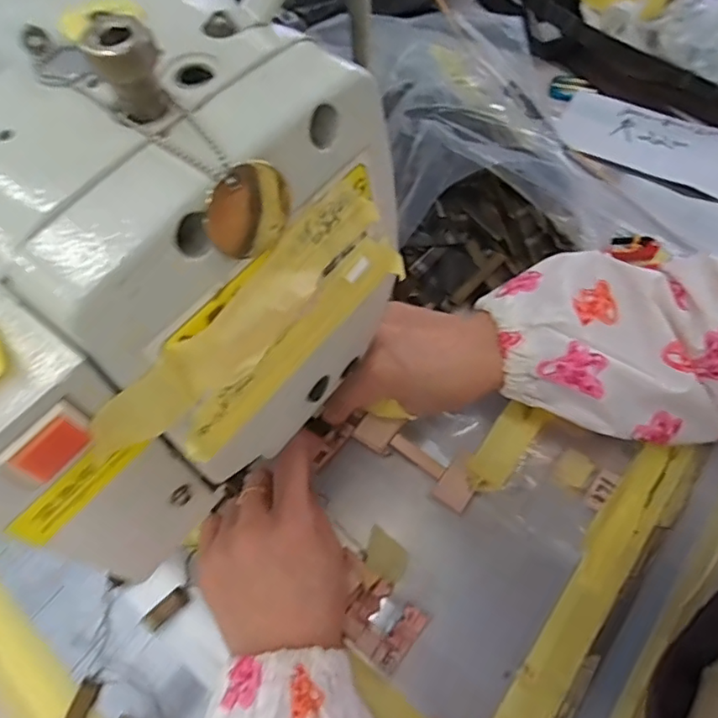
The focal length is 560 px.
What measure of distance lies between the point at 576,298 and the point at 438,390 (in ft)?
0.312

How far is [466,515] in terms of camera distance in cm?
34.4

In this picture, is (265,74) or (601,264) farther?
(601,264)

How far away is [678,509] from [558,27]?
43.9 cm

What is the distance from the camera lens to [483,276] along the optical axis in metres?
0.402

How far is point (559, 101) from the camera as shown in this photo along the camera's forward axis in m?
0.526

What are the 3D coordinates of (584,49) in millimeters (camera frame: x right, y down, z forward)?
(211, -290, 511)

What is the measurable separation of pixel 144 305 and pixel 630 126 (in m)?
0.515

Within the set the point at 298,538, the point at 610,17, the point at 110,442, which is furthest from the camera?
the point at 610,17

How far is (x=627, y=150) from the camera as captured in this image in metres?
0.486

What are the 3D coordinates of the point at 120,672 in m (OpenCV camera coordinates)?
(-0.131, 0.172, 0.312)

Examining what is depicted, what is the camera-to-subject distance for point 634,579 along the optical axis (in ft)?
1.053

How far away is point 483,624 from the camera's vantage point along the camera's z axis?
31.7 cm

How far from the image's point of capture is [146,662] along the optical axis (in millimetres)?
307

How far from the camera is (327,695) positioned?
0.257 m

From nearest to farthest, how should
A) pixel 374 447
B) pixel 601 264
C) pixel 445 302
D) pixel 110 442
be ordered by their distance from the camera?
pixel 110 442, pixel 601 264, pixel 374 447, pixel 445 302

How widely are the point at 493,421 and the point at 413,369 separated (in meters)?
0.083

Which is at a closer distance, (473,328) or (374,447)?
(473,328)

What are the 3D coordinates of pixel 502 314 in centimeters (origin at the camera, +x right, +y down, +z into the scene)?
(8.1, -2.5, 31.4)

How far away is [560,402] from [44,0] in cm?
28.9

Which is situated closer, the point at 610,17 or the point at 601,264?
the point at 601,264

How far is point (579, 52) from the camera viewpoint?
0.515 metres

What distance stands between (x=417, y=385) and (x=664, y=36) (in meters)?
0.478
